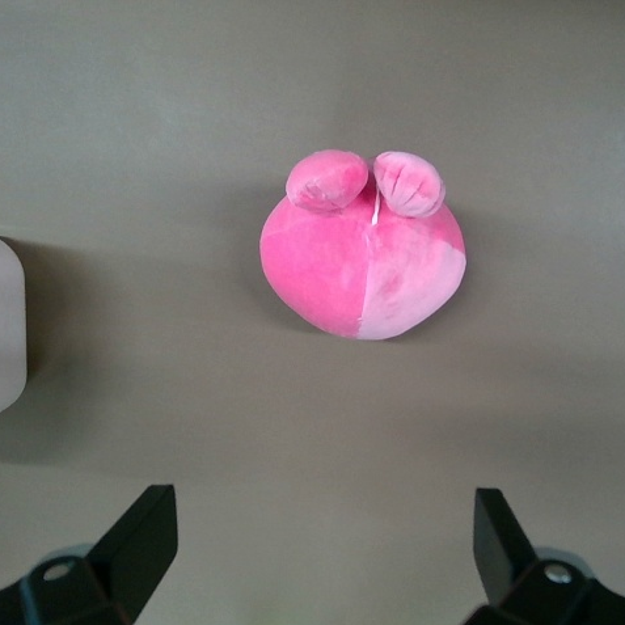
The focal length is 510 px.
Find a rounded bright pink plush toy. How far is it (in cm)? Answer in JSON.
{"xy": [363, 254], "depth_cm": 39.0}
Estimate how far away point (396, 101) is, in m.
0.51
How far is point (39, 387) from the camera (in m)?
0.57
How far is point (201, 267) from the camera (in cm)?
54.0
